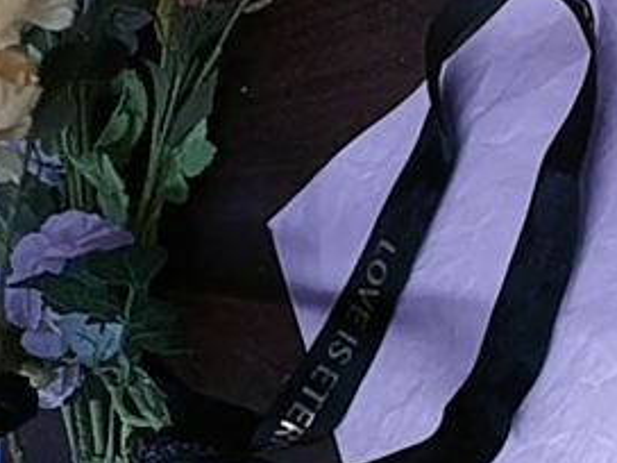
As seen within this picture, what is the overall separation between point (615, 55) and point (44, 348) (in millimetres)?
288

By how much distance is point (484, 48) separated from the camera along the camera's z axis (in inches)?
10.25

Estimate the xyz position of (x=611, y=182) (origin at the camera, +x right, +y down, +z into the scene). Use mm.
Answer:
(91, -15, 219)

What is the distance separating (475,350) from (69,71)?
11.11 inches

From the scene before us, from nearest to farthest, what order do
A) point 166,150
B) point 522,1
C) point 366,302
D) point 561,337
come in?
point 561,337, point 522,1, point 366,302, point 166,150

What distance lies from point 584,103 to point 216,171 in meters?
0.200

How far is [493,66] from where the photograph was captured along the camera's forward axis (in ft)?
0.841

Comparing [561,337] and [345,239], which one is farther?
[345,239]

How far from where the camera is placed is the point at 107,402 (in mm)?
393

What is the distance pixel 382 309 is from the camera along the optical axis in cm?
27.8

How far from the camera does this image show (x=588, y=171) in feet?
0.739

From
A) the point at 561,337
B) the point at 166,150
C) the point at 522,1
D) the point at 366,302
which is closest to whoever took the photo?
the point at 561,337

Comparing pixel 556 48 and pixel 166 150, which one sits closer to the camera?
pixel 556 48

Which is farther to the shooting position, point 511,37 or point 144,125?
point 144,125

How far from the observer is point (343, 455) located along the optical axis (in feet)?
0.931

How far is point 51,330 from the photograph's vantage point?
359 millimetres

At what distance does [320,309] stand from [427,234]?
0.059 m

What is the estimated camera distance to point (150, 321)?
1.197 feet

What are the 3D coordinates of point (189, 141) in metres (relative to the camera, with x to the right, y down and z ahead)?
(-0.058, -0.044, 0.374)

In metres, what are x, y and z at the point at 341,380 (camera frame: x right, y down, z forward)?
(0.012, 0.056, 0.287)

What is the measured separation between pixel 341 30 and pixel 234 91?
0.243ft

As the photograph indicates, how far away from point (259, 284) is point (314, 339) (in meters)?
0.044

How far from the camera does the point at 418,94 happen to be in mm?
283
